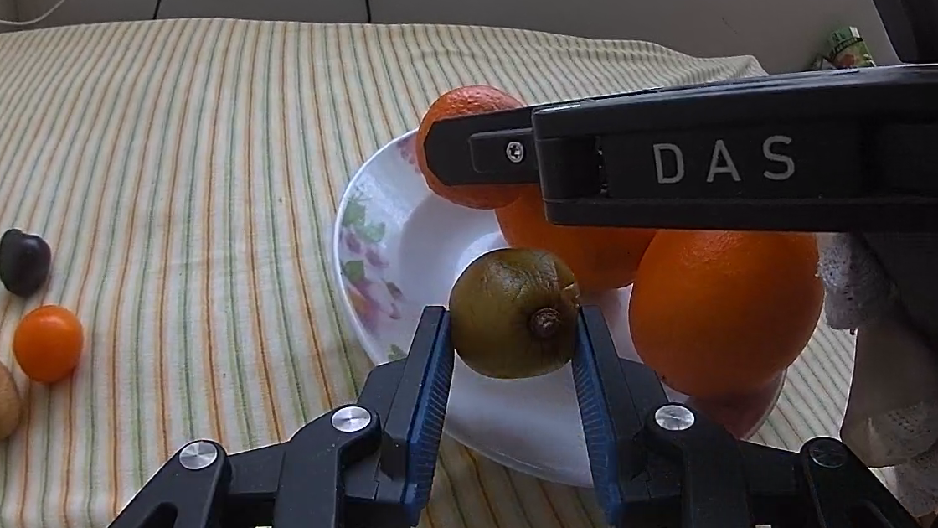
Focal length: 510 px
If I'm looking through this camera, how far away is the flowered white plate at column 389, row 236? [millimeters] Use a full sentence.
The estimated depth of the flowered white plate at column 389, row 236 from the camera is 179 millimeters.
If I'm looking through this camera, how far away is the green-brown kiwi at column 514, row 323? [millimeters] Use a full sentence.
The estimated depth of the green-brown kiwi at column 514, row 323 from the camera is 110 millimeters.
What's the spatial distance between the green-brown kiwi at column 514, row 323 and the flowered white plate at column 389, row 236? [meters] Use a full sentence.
The Euclidean distance from the green-brown kiwi at column 514, row 323 to the flowered white plate at column 389, row 236 measures 0.083 meters.
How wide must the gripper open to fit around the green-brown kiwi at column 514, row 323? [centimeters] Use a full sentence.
Side to side, the width of the green-brown kiwi at column 514, row 323 is about 2.9 centimeters.
